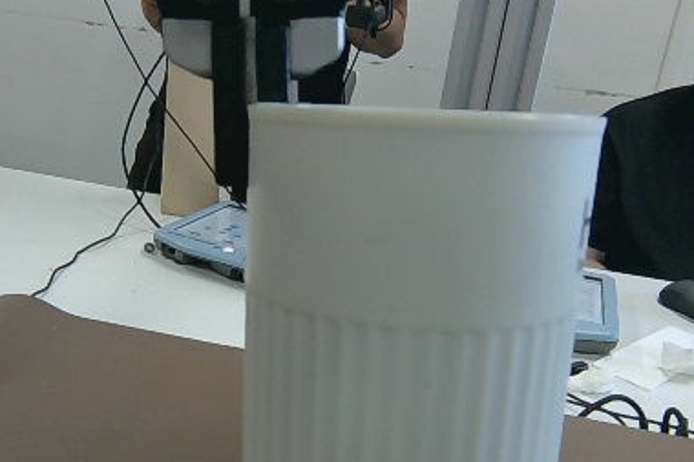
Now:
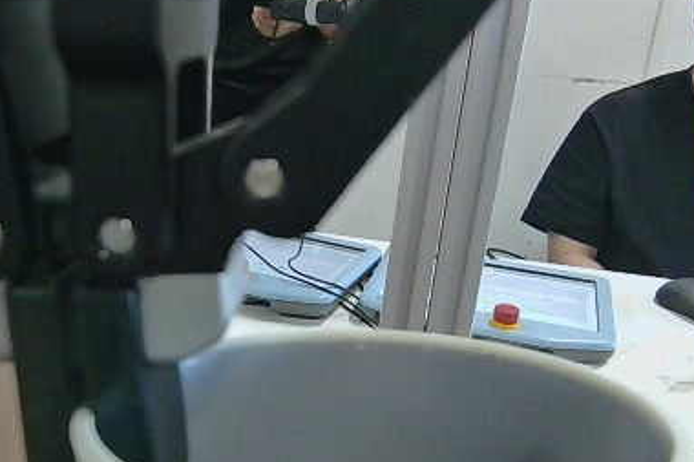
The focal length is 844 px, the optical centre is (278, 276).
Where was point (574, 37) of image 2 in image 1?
[589, 51]
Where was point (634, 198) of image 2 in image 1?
[642, 205]
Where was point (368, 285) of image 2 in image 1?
hidden
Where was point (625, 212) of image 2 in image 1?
[633, 218]
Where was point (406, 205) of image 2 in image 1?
hidden
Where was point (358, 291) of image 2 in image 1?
hidden
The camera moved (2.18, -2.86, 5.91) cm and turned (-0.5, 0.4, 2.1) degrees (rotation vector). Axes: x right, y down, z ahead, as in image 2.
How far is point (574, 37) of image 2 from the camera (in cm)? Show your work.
In image 1: (589, 51)
Lens distortion: small
Corrected for the turn = (589, 51) rotated by (0.5, -0.4, -2.1) degrees = (574, 33)
Disparity in y = 33 - 37 = -4 px, too small to triangulate
Estimated depth ≈ 228.0 cm
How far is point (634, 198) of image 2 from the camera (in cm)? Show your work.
In image 1: (642, 205)
Lens distortion: small
Corrected for the turn = (642, 205) rotated by (0.5, -0.4, -2.1) degrees = (632, 185)
Disparity in y = 185 - 198 = -13 px
Pixels from centre = 185 - 276 = -91 px
Depth = (focal length · move down - pixels from centre · move ahead) / disparity = (844 · (-2.86) - (-91) · 5.91) / (-13) = (-2413.84 - (-537.81)) / (-13) = -1876.03 / (-13) = 144.3 cm
